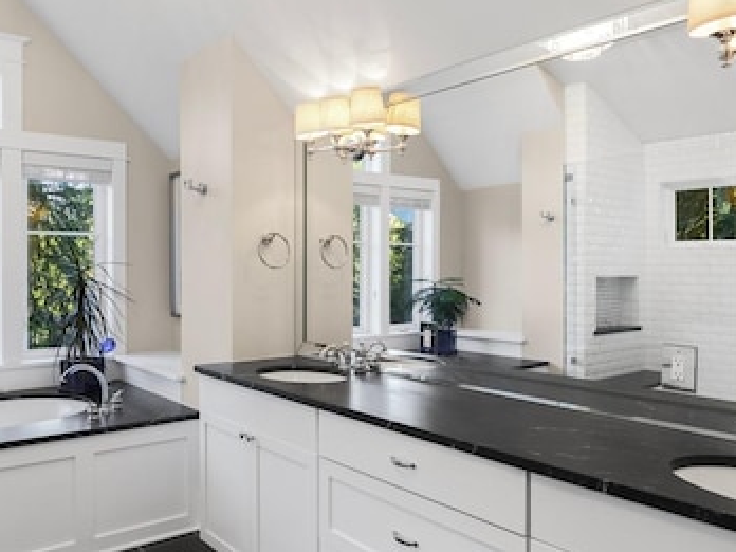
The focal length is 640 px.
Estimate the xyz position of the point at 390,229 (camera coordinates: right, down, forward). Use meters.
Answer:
(0.08, -0.19, 2.64)

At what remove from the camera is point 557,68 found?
2.15m

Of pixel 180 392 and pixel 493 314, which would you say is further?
pixel 180 392

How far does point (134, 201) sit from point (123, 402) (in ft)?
4.95

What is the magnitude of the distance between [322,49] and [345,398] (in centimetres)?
160

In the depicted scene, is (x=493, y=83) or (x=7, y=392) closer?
(x=493, y=83)

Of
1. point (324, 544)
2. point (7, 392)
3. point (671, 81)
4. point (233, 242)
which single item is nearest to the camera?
point (671, 81)

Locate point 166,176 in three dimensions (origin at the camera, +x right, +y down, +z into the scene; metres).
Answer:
(-1.46, -0.71, 4.42)

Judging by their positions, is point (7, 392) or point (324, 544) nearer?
point (324, 544)

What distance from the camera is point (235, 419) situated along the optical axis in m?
2.67

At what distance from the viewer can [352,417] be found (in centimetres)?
204

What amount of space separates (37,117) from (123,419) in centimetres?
211

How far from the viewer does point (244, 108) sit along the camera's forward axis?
122 inches

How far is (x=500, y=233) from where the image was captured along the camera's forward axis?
221 centimetres

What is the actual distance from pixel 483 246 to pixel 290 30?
1.39 metres

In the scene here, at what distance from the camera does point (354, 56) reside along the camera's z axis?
9.24 feet

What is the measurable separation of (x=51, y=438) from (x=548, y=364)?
2.11m

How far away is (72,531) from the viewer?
2.79m

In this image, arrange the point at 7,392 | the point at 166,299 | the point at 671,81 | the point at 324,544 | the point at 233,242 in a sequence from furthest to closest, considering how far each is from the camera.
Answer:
the point at 166,299
the point at 7,392
the point at 233,242
the point at 324,544
the point at 671,81

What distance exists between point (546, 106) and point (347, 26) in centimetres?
101

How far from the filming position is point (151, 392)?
374cm

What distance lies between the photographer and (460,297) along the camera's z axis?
236 cm

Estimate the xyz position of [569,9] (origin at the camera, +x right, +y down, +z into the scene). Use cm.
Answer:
(65, -88, 216)
